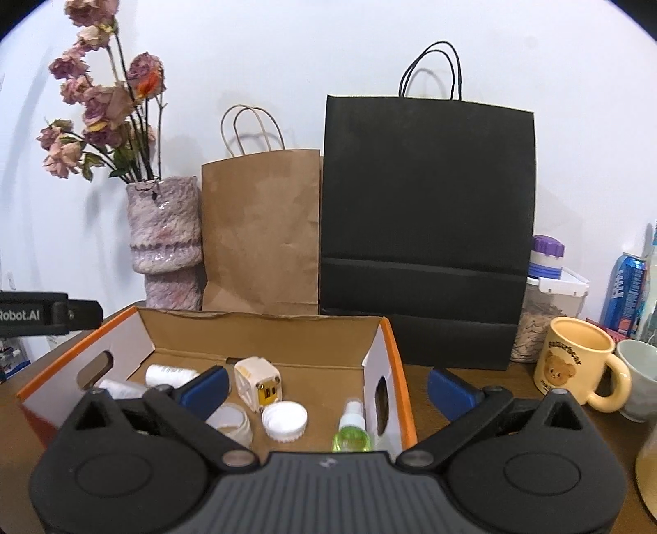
- farther from viewpoint the point at x=205, y=249 vs the point at x=543, y=395: point at x=205, y=249
- the point at x=307, y=283 depth (centimetres): 42.0
- the point at x=332, y=331 depth (from camera) (centimetres): 34.4
